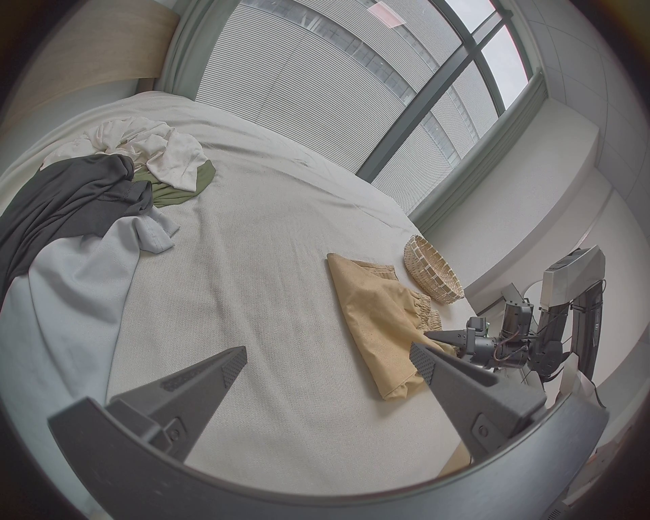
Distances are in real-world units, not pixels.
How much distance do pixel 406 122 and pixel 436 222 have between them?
3.678 feet

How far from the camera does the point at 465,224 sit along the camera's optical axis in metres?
1.535

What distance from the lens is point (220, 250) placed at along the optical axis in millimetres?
220

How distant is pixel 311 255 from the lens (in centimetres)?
32.0

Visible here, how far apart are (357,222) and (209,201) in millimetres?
420

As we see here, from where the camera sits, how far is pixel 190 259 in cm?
18.7

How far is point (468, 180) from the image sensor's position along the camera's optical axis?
1367mm

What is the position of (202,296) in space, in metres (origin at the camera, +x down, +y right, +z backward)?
(0.041, -0.136, -0.170)

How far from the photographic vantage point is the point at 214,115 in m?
0.543

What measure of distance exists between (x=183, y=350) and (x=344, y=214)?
0.505 metres

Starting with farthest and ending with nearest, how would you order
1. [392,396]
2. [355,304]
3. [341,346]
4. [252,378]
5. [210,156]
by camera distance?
[210,156] → [355,304] → [341,346] → [392,396] → [252,378]

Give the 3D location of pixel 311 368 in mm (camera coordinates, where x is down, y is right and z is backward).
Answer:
(128, -15, -186)

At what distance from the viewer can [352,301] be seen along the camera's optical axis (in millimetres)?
265

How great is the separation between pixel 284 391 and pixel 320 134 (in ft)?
4.518

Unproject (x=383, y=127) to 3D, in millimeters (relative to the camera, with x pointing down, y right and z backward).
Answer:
(-1038, 464, -1134)

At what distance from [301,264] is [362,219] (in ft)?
1.254

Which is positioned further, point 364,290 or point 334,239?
point 334,239

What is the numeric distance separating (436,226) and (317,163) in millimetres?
1616

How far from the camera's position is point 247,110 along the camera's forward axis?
815 millimetres

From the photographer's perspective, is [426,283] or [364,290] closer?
[364,290]

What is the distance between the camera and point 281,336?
0.194 m

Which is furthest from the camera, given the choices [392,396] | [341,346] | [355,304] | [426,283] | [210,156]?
[426,283]

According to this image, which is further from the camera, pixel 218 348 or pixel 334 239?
pixel 334 239
